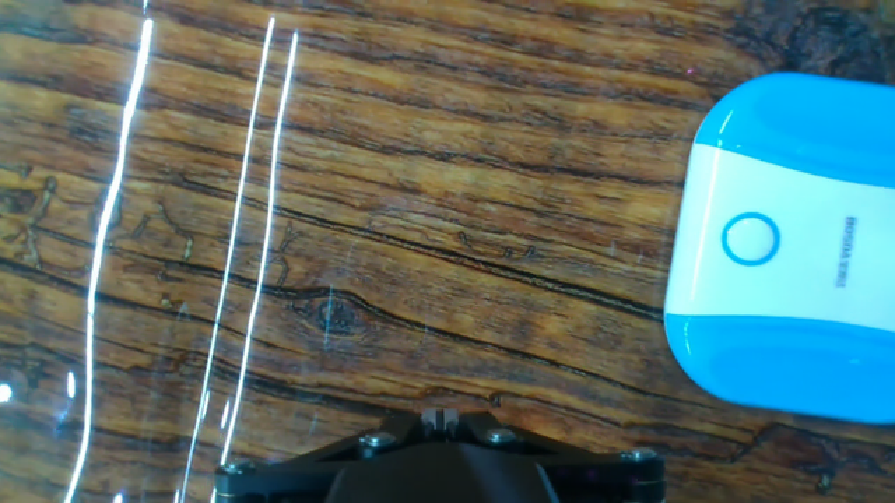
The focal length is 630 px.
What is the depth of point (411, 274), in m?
0.344
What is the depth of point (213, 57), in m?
0.337
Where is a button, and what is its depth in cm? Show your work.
Position in the image: (750, 236)
Endpoints: (731, 258), (770, 220)
Size in pixels = √((770 - 731)² + (258 - 220)²) = 54 px
True size ≈ 2.5 cm
Distance from the camera = focal length · true size / size in pixels = 630 · 2.5 / 54 = 29.2 cm
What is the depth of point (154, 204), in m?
0.342
